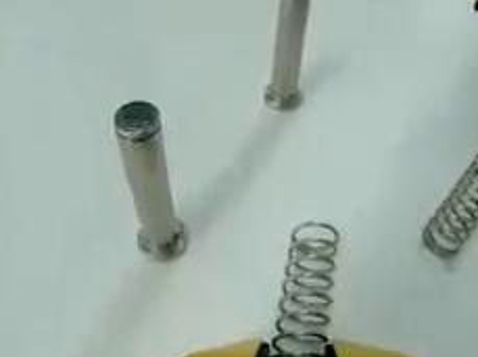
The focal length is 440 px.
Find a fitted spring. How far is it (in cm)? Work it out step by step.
Location: (312, 259)
Opposite edges: (278, 300), (330, 306)
Size in the image = sqrt((330 - 278)^2 + (306 - 300)^2) = 52 px
Real size ≈ 1.7 cm
Depth = focal length * real size / size in the image = 440 * 1.7 / 52 = 14.4 cm
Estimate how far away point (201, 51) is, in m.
0.224
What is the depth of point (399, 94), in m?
0.216
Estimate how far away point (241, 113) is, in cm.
19.5
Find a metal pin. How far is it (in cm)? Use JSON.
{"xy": [163, 239], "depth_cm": 14.0}
